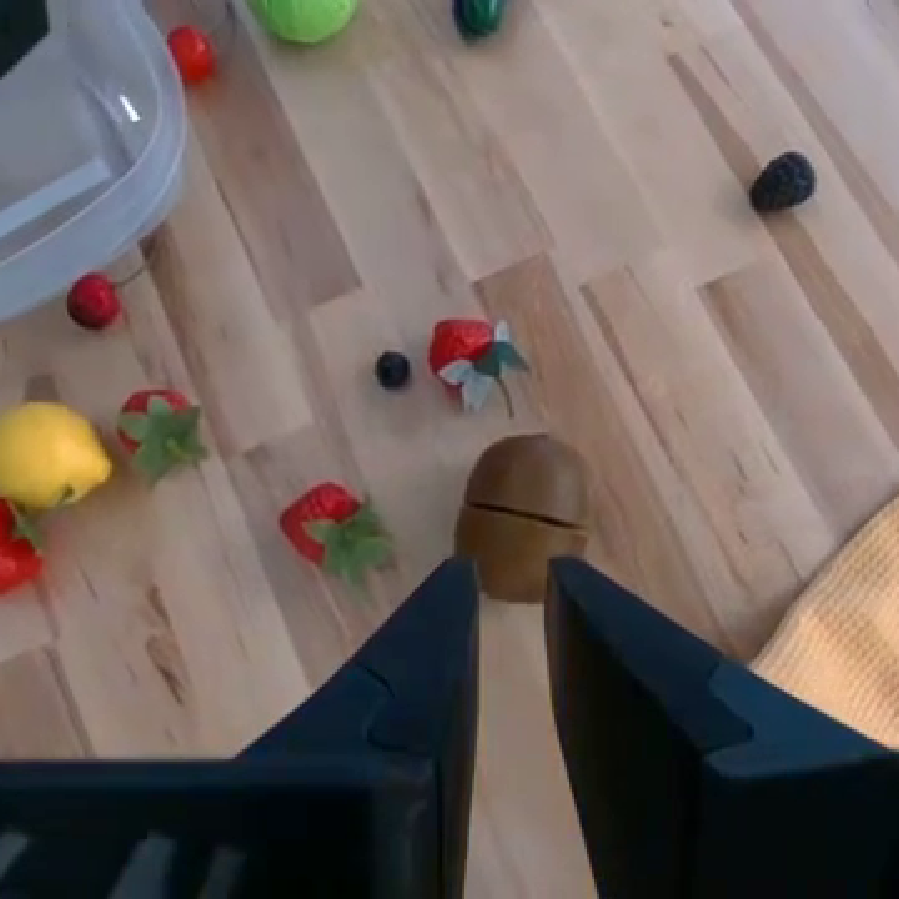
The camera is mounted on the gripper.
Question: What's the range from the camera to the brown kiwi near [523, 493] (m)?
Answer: 0.299

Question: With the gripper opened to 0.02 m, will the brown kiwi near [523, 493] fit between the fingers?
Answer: No.

